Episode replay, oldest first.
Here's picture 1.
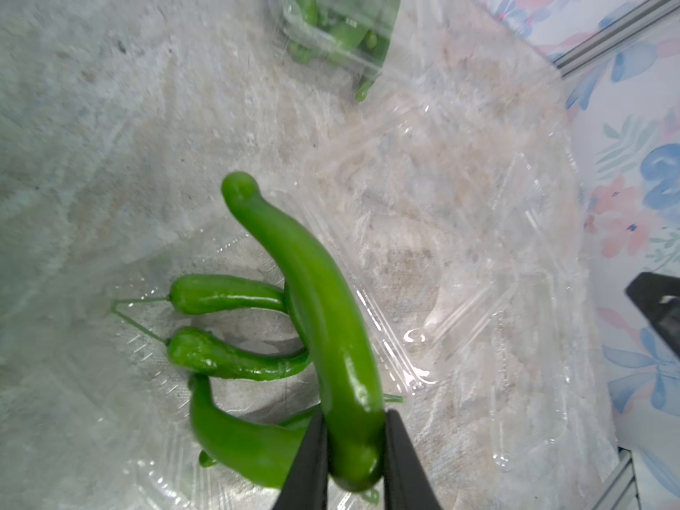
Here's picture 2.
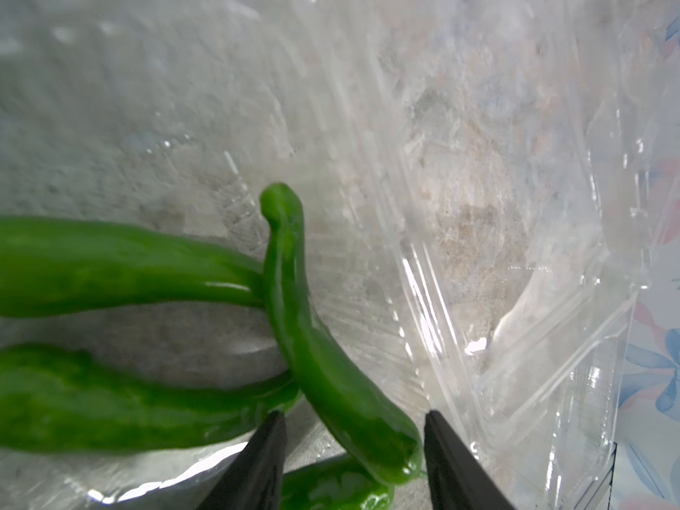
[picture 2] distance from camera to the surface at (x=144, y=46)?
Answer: 8.9 centimeters
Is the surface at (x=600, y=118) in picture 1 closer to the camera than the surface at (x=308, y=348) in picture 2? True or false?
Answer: False
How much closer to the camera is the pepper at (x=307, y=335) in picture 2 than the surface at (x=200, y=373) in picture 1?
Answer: 4.9 centimeters
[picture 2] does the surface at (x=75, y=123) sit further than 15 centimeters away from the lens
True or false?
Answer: False
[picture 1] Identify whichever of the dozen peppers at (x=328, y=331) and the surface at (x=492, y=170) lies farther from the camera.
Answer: The surface at (x=492, y=170)
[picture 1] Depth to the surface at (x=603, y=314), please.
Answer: 39.9 centimeters
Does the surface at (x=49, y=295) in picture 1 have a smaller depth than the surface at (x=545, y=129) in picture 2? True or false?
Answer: True
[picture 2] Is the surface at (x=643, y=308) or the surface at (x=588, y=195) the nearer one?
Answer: The surface at (x=588, y=195)
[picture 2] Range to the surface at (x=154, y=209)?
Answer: 9.3 centimeters
